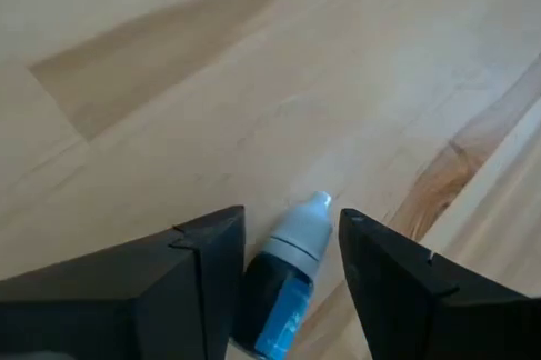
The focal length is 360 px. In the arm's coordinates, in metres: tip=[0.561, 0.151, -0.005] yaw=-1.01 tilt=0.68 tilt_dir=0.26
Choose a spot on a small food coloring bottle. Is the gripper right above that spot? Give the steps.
Small food coloring bottle: pixel (282, 277)
Where the gripper would land: (297, 221)
Offset right in the image ≈ -0.009 m
Offset up in the image ≈ -0.017 m
Image right, in the arm's axes = (cos(yaw), sin(yaw)) = (cos(-1.01), sin(-1.01)) = (0.532, -0.847)
Image up, in the arm's axes = (-sin(yaw), cos(yaw)) = (0.847, 0.532)
Move = offset right × image right + offset up × image up = -0.009 × (0.532, -0.847) + (-0.017) × (0.847, 0.532) = (-0.019, -0.001) m
Target = tip + move = (0.561, 0.151) + (-0.019, -0.001) = (0.542, 0.150) m
Distance to move = √((-0.019)² + (-0.001)²) = 0.019 m
Lined up (within 0.02 m)? 0.019 < 0.02, so yes
